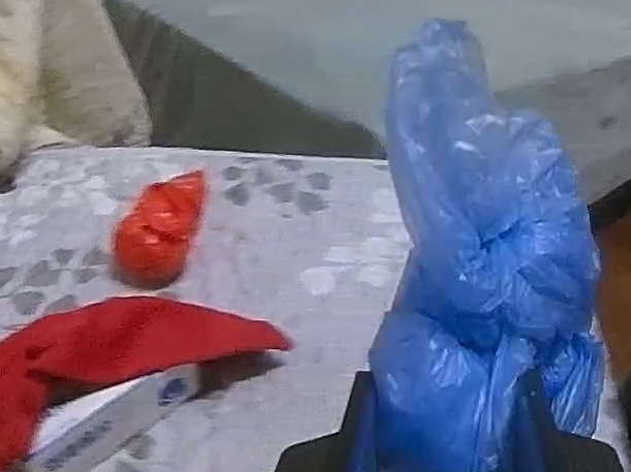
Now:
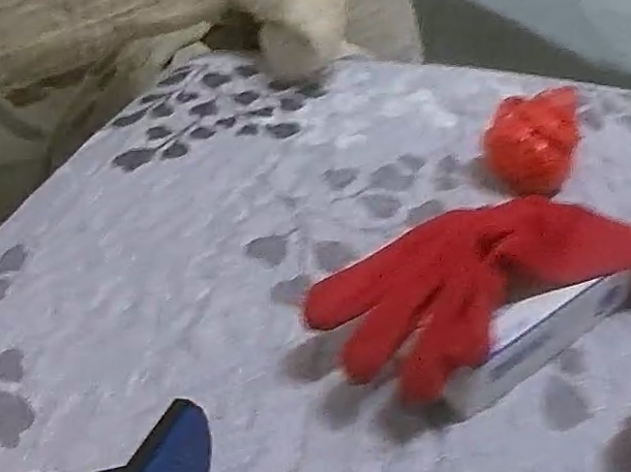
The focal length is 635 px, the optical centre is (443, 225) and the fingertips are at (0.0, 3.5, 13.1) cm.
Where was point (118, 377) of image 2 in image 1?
out of view
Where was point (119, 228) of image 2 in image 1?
out of view
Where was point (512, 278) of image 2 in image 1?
[54, 384]
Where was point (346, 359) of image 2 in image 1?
out of view
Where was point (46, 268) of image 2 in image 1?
out of view
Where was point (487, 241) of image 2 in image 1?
[34, 354]
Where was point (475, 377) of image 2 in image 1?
[30, 468]
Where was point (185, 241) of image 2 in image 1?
out of view
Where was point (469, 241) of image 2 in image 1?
[21, 354]
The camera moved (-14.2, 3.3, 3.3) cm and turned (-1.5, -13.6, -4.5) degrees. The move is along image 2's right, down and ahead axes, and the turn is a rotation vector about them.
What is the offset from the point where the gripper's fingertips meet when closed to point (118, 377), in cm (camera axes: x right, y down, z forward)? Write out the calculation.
In image 1: out of view, so can't triangulate
Depth by eye ≈ 24.1 cm
Right of the camera ≈ -13.9 cm
Down from the camera ≈ 6.5 cm
Offset = (right, down, depth) - fingertips = (-13.9, 6.5, 24.1) - (0.0, 3.5, 13.1) = (-13.9, 3.0, 11.0) cm
Between the fingers? no
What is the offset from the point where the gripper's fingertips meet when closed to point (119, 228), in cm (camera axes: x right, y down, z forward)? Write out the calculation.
In image 1: out of view, so can't triangulate
Depth by eye ≈ 31.9 cm
Right of the camera ≈ -18.0 cm
Down from the camera ≈ 0.2 cm
Offset = (right, down, depth) - fingertips = (-18.0, 0.2, 31.9) - (0.0, 3.5, 13.1) = (-18.0, -3.3, 18.8) cm
Between the fingers? no
